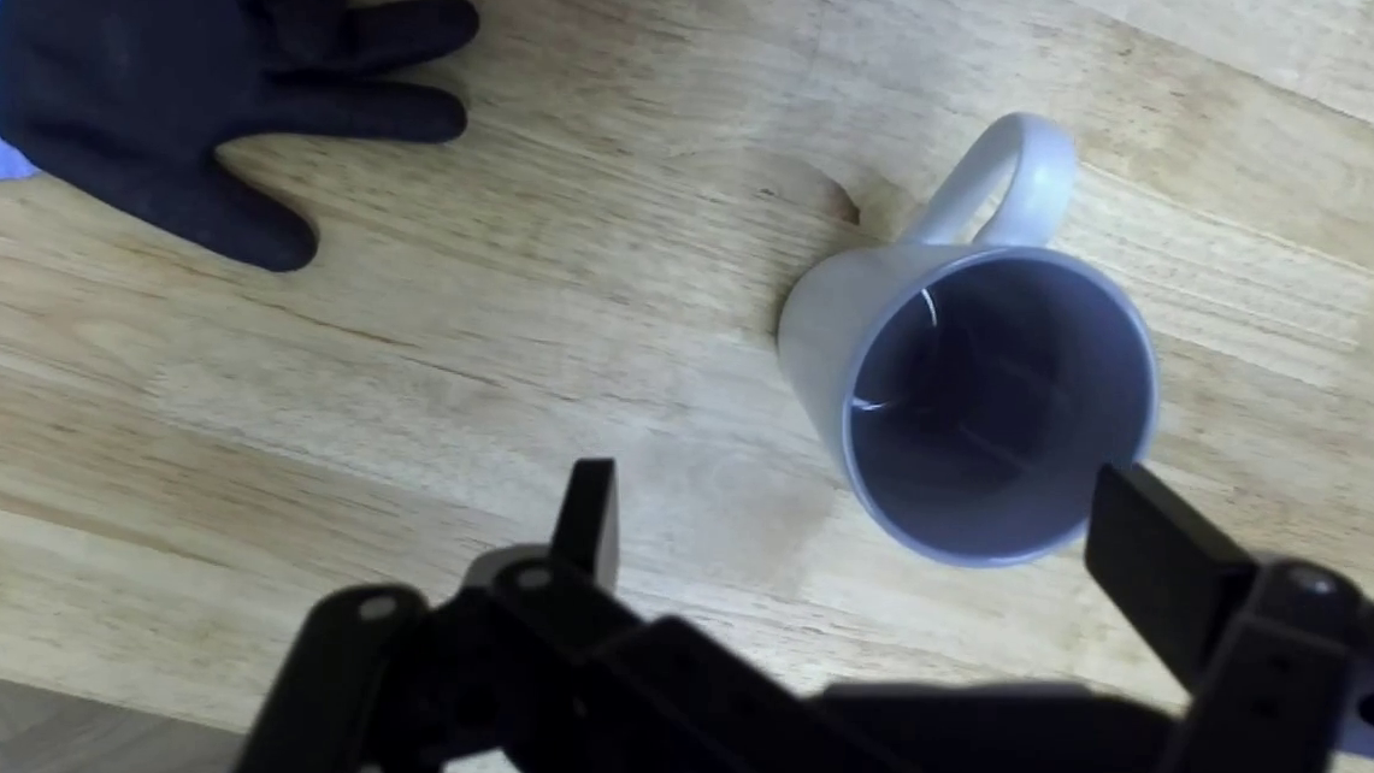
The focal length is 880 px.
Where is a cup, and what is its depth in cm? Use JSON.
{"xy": [963, 346], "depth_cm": 33.1}
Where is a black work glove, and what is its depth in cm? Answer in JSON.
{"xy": [172, 51], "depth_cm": 28.9}
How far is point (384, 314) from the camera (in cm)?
33.1
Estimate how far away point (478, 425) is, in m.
0.344
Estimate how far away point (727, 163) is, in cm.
33.0
